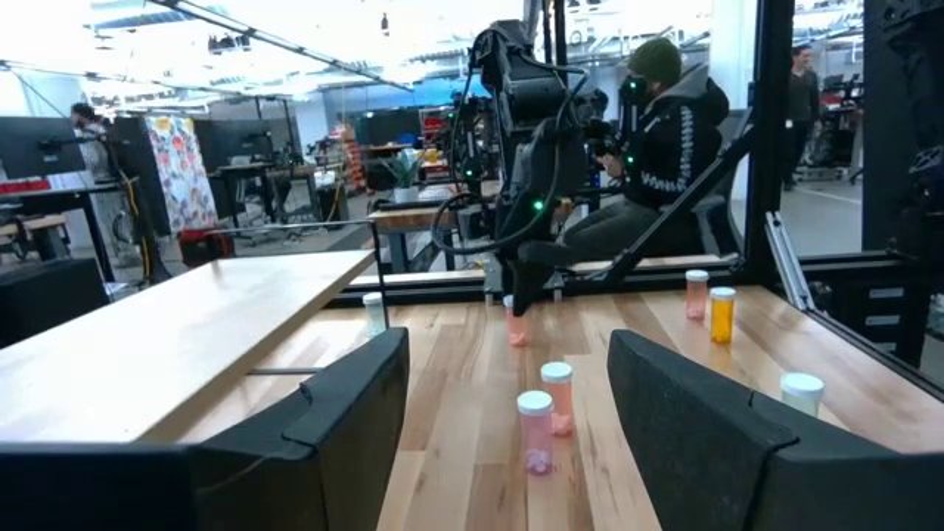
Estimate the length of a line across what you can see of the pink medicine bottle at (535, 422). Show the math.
Real size ~ 6.7 cm
Edges: (535, 391), (535, 474)
Size in pixels = 474 - 391 = 83 px
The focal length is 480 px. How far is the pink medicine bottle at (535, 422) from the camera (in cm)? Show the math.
Depth = focal length * real size / size in pixels = 480 * 6.7 / 83 = 38.7 cm
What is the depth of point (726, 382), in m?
0.08
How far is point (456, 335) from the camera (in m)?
0.65
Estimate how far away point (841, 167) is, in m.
4.45
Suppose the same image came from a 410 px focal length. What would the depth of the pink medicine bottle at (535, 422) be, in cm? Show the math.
Depth = focal length * real size / size in pixels = 410 * 6.7 / 83 = 33.1 cm
